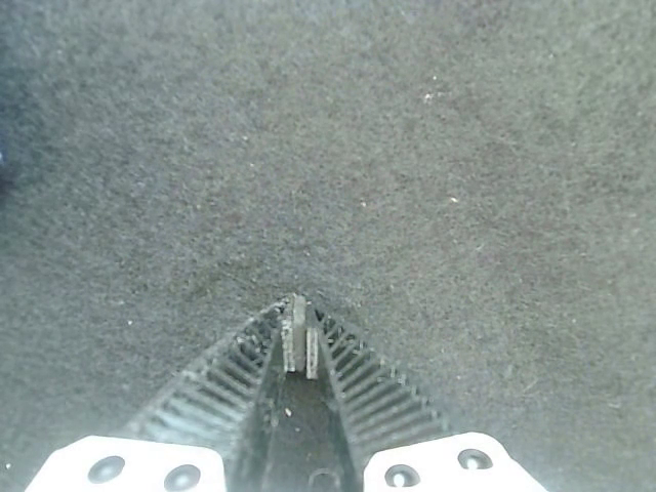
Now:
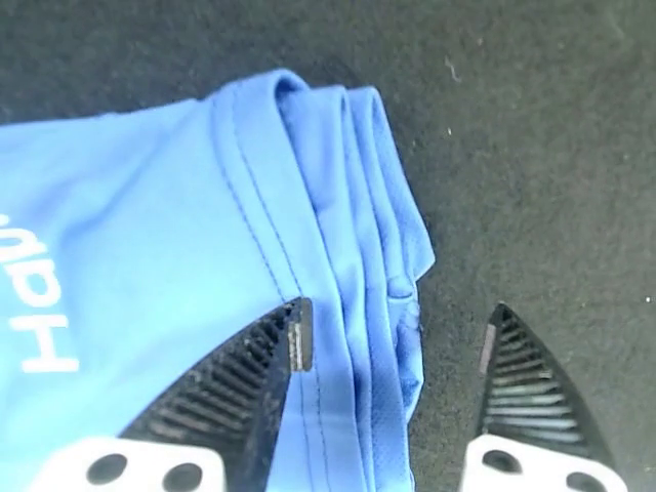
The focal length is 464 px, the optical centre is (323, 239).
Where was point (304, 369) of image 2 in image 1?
moved
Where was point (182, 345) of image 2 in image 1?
out of view
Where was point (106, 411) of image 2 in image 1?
out of view
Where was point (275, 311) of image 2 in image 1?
moved
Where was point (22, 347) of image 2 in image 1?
out of view
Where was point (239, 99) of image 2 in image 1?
out of view
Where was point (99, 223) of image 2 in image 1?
out of view
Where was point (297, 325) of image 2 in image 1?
moved
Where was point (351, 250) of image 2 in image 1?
out of view
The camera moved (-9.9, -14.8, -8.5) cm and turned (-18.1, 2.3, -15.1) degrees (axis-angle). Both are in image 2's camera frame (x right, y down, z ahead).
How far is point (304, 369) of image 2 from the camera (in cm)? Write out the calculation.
In image 1: it moved, so can't triangulate
Estimated depth ~ 11.9 cm
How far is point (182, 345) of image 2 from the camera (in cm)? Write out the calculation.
In image 1: out of view, so can't triangulate
Estimated depth ~ 12.8 cm
